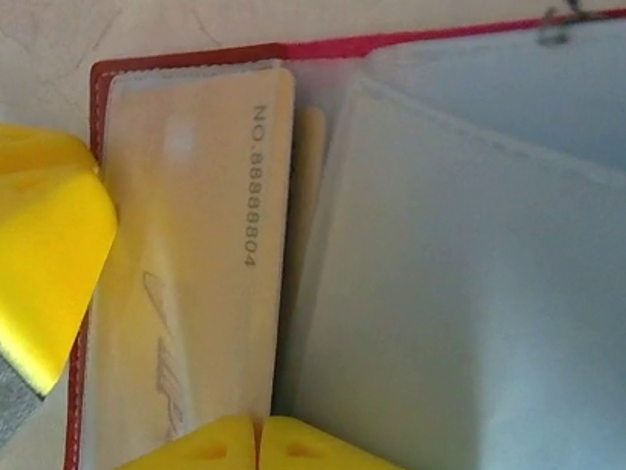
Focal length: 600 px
Report the depth value at the point at (x=13, y=86). Give it in inches. Tell me briefly.
Maybe 6.5 inches.
I want the depth gap: how far behind the point at (x=536, y=267) is the point at (x=143, y=322) in inches? Tell me briefly.
By about 1.5 inches.
Which of the point at (x=279, y=293) or the point at (x=487, y=84) is the shorter distance from the camera? Answer in a sentence.
It's the point at (x=487, y=84).
Estimate how far from the lens the point at (x=26, y=166) is. Give it in inches. Tell me briefly.
Estimated at 4.7 inches.
Checking: how far is the point at (x=410, y=268) from the point at (x=279, y=293) in inches? Tell me briefly.
Looks like 1.0 inches.
